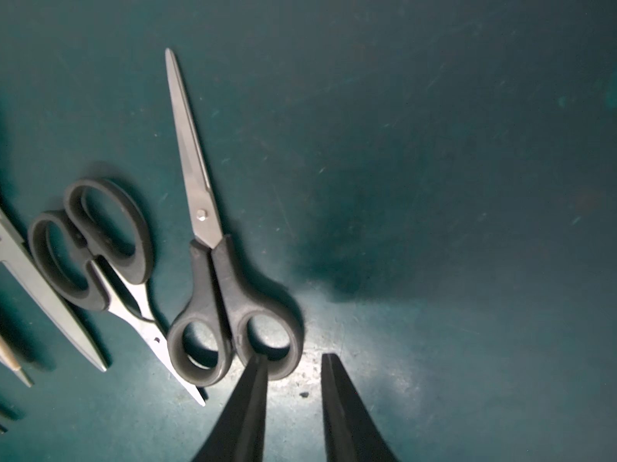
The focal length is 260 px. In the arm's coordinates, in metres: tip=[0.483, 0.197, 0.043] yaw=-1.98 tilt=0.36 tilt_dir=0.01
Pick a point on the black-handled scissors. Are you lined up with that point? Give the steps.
Black-handled scissors: pixel (244, 303)
Where the gripper would land: (284, 374)
Error right in the picture: about -0.022 m
Error up in the picture: about 0.015 m
Picture right, in the arm's axes = (cos(yaw), sin(yaw)) = (cos(-1.98), sin(-1.98)) = (-0.398, -0.917)
Picture up, in the arm's axes = (-sin(yaw), cos(yaw)) = (0.917, -0.398)
Move = error right * picture right + error up * picture up = -0.022 * (-0.398, -0.917) + 0.015 * (0.917, -0.398) = (0.023, 0.014) m
Goal = tip + move = (0.483, 0.197) + (0.023, 0.014) = (0.506, 0.211) m
Length of the move = sqrt(0.023^2 + 0.014^2) = 0.027 m
Lined up (within 0.02 m)? 0.027 >= 0.02, so no
